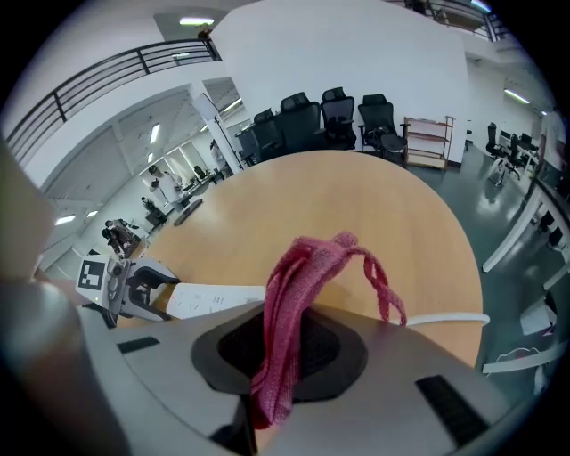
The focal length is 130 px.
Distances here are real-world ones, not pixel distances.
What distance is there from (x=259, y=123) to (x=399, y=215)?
242.5cm

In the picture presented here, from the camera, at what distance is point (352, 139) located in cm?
150.5

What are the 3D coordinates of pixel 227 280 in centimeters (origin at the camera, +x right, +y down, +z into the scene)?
(-9.0, 7.7, 20.9)

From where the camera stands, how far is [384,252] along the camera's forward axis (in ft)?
0.508

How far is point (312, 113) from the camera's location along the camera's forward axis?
1.255m

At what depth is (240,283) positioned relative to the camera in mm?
197

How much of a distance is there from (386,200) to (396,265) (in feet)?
0.460

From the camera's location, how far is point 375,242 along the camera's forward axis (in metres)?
0.170

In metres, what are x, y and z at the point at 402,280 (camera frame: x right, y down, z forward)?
(0.142, 0.055, 0.123)

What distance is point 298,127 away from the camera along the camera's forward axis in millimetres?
1431

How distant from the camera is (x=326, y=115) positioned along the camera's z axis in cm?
147.8

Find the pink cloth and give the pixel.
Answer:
[294,295]

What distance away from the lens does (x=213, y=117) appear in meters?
1.572
